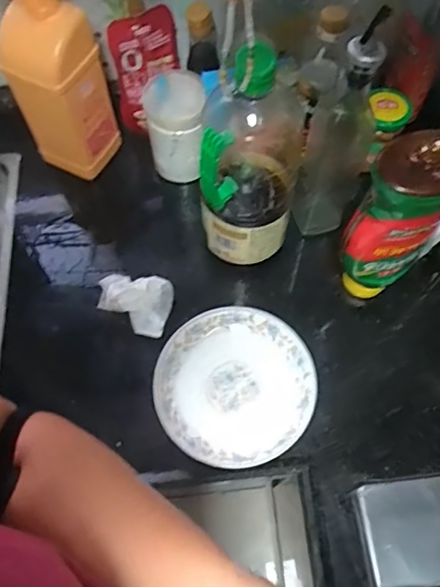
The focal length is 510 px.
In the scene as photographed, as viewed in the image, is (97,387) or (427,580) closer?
(427,580)

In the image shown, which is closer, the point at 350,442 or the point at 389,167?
the point at 389,167

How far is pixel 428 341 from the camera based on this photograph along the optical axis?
61.2 centimetres

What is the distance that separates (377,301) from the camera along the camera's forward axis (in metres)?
0.640

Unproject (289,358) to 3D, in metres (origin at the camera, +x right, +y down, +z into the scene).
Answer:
(0.081, 0.075, 0.590)

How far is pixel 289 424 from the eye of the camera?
0.555m

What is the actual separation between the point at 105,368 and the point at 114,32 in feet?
1.288

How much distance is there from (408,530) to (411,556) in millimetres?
23

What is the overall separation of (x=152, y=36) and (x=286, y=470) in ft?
1.743

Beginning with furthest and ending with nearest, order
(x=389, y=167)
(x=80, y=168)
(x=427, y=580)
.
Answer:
1. (x=80, y=168)
2. (x=427, y=580)
3. (x=389, y=167)

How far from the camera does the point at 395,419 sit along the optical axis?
0.578 metres

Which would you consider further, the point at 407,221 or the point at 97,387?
the point at 97,387

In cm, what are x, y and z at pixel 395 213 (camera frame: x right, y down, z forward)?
(16.2, -7.4, 46.6)

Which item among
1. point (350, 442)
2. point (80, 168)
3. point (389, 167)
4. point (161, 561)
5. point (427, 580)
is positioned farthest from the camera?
point (80, 168)

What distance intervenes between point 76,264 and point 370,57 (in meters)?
0.854

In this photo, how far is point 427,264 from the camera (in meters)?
0.622

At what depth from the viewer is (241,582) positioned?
325 mm

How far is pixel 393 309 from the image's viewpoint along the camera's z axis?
2.077 feet

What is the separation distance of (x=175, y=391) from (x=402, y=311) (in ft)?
0.971

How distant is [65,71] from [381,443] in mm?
538

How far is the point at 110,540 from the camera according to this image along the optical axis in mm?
334

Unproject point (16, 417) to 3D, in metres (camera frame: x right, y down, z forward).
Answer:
(-0.153, 0.093, 0.386)

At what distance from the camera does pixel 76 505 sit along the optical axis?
33.7 cm
